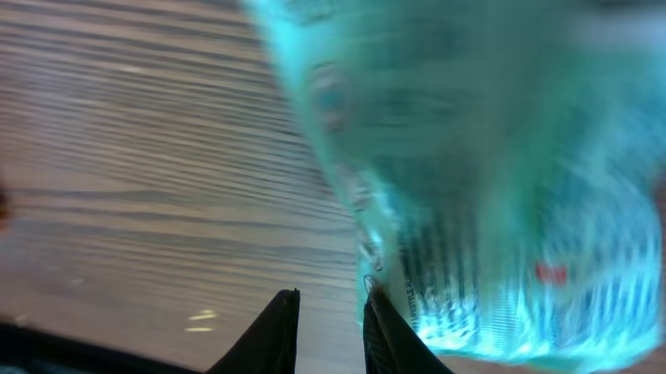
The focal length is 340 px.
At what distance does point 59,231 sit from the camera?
16.1 centimetres

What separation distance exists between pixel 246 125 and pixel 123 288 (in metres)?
0.152

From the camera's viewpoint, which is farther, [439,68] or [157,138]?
[157,138]

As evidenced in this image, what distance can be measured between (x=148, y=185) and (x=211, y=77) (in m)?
0.058

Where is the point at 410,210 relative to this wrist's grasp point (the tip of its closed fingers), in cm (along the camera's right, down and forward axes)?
(2.4, -2.7, 0.4)

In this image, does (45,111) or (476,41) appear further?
(45,111)

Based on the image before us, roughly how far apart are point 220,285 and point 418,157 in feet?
0.389

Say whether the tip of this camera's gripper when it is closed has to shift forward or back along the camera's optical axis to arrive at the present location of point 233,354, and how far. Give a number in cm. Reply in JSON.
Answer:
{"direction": "back", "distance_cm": 3.5}

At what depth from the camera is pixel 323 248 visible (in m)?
0.125

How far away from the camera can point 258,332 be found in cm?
6.8

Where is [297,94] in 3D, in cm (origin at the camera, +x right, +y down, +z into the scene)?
(-0.8, -2.3, 8.6)

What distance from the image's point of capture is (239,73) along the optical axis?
0.085 m

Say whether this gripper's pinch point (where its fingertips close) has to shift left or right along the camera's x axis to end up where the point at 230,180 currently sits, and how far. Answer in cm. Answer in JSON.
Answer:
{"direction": "left", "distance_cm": 3.3}

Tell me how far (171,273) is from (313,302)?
72 millimetres

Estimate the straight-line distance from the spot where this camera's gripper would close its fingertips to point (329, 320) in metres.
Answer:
0.073

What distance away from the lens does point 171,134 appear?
0.104 meters

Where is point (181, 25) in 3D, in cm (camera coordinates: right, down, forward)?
(-3.5, -3.8, 8.0)

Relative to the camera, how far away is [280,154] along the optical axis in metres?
0.100

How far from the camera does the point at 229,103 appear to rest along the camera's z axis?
0.301 ft

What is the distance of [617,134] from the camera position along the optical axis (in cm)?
7.6

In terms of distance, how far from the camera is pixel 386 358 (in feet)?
0.214

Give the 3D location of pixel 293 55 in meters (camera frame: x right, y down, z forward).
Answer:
(-0.009, -0.031, 0.080)

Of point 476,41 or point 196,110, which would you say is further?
point 196,110

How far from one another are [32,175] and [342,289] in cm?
13.4

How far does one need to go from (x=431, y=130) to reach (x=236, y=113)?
0.052 m
